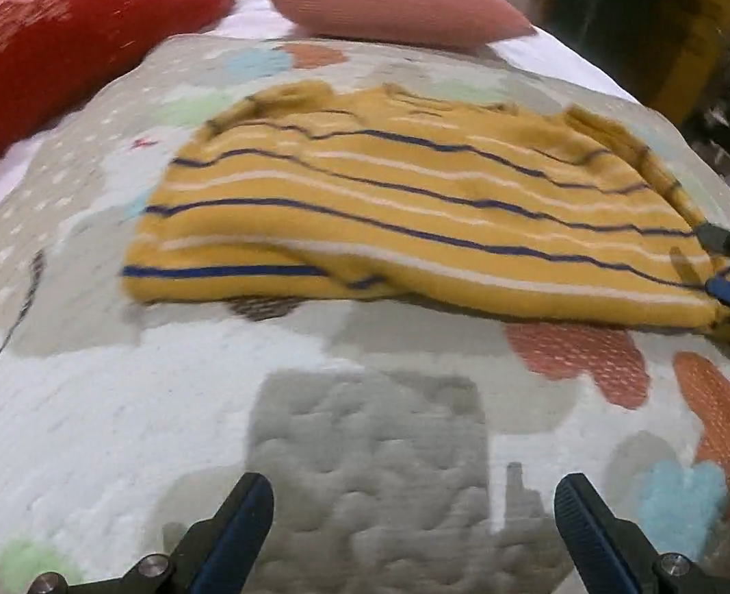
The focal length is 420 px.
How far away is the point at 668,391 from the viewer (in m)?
0.186

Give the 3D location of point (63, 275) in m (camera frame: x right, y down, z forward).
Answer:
(-0.181, -0.021, 0.204)

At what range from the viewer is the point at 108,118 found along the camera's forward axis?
0.349m

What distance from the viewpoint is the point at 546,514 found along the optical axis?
139mm

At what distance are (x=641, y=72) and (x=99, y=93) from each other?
10.588 ft

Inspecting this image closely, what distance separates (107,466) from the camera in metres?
0.134

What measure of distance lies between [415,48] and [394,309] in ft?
1.817

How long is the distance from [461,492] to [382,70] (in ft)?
1.571

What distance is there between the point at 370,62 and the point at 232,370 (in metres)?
0.463

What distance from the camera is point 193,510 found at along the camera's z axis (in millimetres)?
130

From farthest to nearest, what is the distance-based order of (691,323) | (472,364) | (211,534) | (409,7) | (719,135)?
(719,135), (409,7), (691,323), (472,364), (211,534)

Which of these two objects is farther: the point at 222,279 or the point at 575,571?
the point at 222,279

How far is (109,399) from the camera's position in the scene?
6.03 inches

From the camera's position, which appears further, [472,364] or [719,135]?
[719,135]

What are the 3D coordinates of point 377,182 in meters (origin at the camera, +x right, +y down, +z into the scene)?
(0.006, -0.064, 0.228)

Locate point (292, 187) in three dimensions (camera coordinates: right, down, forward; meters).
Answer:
(-0.037, -0.056, 0.205)

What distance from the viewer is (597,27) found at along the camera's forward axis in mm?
2368

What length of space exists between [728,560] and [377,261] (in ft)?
0.812

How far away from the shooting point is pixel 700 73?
1691 mm

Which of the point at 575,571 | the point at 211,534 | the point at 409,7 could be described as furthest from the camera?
the point at 409,7

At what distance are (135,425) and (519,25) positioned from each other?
2.289 feet

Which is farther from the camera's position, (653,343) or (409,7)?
(409,7)

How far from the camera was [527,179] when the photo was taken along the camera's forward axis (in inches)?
10.03
